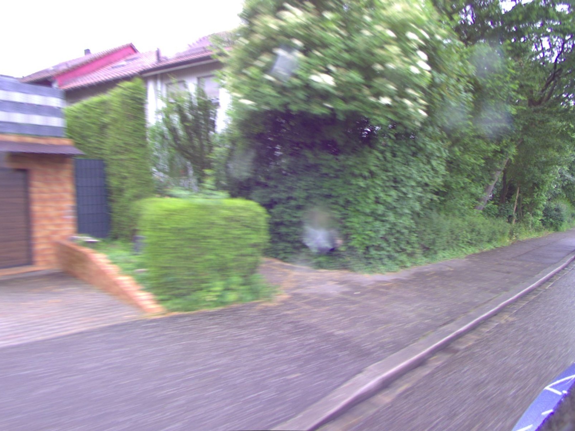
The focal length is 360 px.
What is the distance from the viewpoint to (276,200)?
336 inches

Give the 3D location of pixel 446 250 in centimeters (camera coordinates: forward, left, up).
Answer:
(998, -433, -91)

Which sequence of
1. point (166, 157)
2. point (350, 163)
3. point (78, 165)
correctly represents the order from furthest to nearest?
1. point (166, 157)
2. point (78, 165)
3. point (350, 163)

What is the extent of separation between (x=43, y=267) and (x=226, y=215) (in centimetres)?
502

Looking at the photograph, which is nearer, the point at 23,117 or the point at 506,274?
the point at 23,117

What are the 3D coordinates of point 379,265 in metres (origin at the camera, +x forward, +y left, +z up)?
(7.42, -1.88, -0.99)

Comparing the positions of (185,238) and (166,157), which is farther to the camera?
(166,157)

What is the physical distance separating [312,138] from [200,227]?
3.23 meters

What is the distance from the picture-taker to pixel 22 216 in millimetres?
7282

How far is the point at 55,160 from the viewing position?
24.2 ft

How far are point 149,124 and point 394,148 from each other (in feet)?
16.6

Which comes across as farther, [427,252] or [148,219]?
[427,252]

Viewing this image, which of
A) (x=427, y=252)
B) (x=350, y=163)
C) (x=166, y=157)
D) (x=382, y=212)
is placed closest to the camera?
(x=350, y=163)

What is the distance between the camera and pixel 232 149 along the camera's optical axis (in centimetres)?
894

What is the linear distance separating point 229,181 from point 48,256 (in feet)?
14.2

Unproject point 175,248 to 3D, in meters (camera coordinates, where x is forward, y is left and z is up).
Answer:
(4.36, 1.38, -0.39)

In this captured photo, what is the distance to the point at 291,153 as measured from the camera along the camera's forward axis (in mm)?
7891

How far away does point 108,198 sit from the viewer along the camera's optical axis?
8.39 metres

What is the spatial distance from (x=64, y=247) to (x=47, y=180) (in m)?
1.45

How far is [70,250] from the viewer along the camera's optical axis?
6.74 m

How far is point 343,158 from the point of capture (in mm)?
6676

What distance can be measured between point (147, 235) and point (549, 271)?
888 centimetres

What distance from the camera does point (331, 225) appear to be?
712cm
